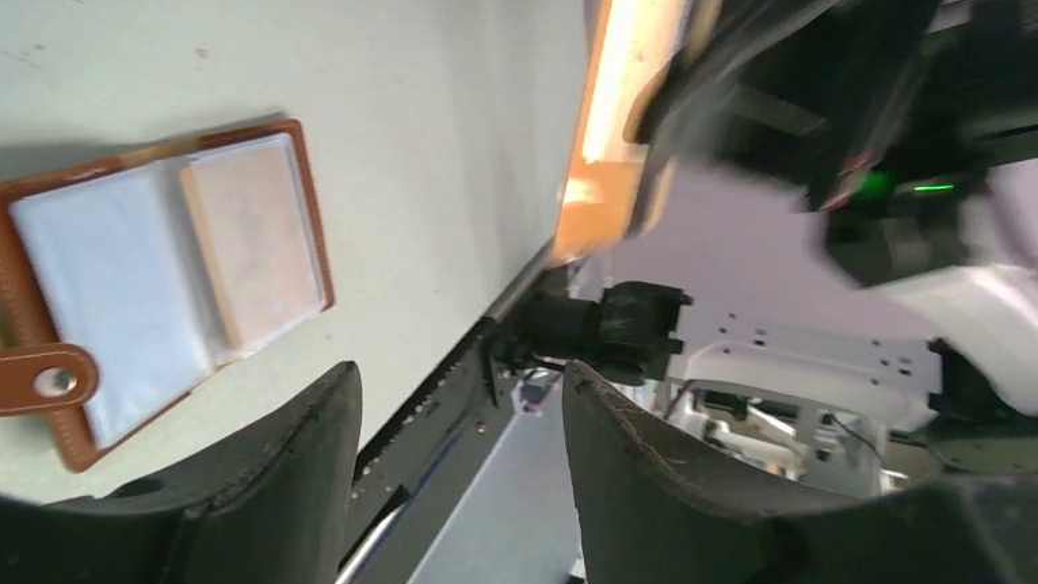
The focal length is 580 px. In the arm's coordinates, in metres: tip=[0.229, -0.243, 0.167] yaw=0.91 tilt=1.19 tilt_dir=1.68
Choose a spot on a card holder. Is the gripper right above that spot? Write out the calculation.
Card holder: at (153, 254)
Where the gripper would land: (126, 317)
Gap right in the image ≈ 0.015 m
Gap up in the image ≈ 0.023 m
Image right, in the arm's axes = (cos(yaw), sin(yaw)) = (cos(0.91), sin(0.91)) = (0.614, 0.790)
Image up, in the arm's axes = (-sin(yaw), cos(yaw)) = (-0.790, 0.614)
Move = gap right × image right + gap up × image up = 0.015 × (0.614, 0.790) + 0.023 × (-0.790, 0.614) = (-0.009, 0.026) m
New position = tip + move = (0.229, -0.243) + (-0.009, 0.026) = (0.220, -0.217) m
Distance to move = √((-0.009)² + 0.026²) = 0.028 m
Lined up (within 0.02 m)? 0.028 ≥ 0.02, so no
